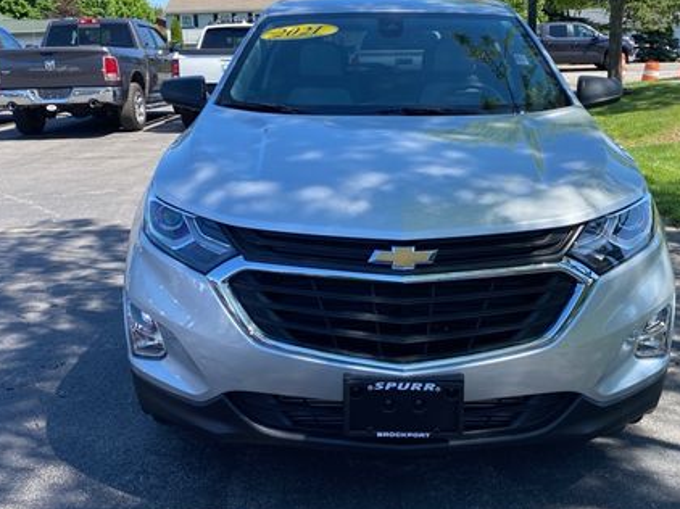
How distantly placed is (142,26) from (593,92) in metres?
13.3

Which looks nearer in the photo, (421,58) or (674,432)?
(674,432)

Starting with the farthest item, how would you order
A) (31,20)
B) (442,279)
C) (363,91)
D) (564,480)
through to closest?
(31,20) → (363,91) → (564,480) → (442,279)

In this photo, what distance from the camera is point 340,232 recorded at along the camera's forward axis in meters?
2.58

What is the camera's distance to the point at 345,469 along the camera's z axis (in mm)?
3172

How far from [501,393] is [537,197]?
676mm

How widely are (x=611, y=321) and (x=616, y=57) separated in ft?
50.3

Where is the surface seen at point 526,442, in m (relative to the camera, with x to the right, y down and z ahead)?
(0.61, 0.62, 2.68)

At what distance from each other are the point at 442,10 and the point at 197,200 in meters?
2.41

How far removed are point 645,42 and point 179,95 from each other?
39772 mm

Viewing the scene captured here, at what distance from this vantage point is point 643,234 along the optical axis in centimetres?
289

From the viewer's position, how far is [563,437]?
2708 mm

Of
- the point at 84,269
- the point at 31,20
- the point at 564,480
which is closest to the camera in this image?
the point at 564,480

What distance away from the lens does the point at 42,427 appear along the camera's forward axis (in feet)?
11.8

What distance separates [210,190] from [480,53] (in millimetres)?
2013

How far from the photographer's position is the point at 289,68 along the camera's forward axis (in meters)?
4.22

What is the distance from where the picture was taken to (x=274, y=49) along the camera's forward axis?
4.37 m

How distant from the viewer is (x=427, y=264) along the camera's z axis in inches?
102

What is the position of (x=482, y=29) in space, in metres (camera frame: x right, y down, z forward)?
(0.80, -1.26, 4.47)

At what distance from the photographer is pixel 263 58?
433 centimetres

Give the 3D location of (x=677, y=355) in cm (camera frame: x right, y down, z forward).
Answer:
(174, 52, 414)

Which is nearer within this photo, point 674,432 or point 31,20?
point 674,432

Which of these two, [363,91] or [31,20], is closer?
[363,91]
